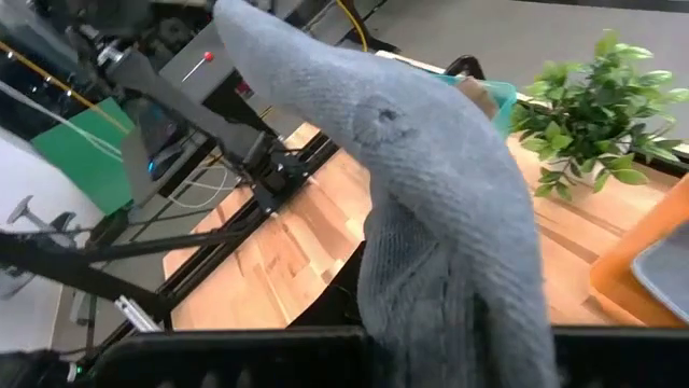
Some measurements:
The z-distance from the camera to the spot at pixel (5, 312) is 253cm.
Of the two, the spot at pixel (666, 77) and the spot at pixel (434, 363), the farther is the spot at pixel (666, 77).
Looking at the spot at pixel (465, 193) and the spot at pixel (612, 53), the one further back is the spot at pixel (612, 53).
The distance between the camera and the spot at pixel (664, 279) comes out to 32cm.
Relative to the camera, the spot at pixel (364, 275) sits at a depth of 8cm.
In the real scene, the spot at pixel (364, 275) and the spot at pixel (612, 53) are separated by 41cm, point to point.
